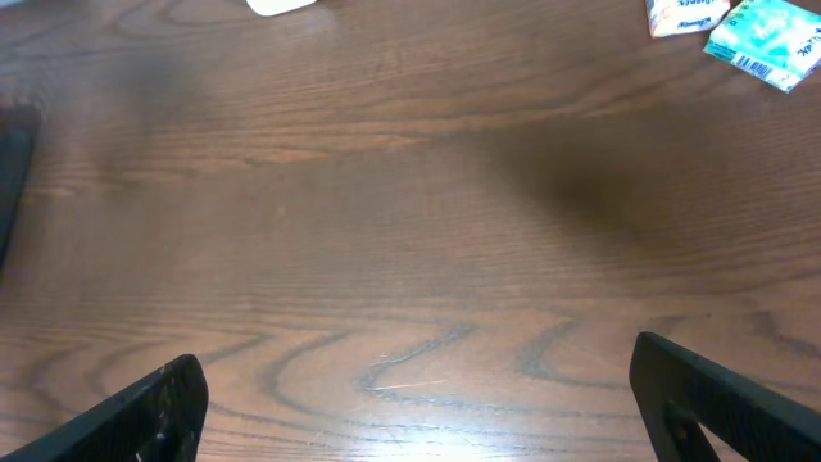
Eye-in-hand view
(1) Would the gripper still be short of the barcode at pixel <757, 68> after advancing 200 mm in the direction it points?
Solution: Yes.
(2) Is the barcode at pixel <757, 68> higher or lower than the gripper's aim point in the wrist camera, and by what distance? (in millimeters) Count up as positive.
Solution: +51
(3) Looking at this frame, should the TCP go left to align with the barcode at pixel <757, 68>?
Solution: No.
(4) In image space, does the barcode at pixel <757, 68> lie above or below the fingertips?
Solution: Above.
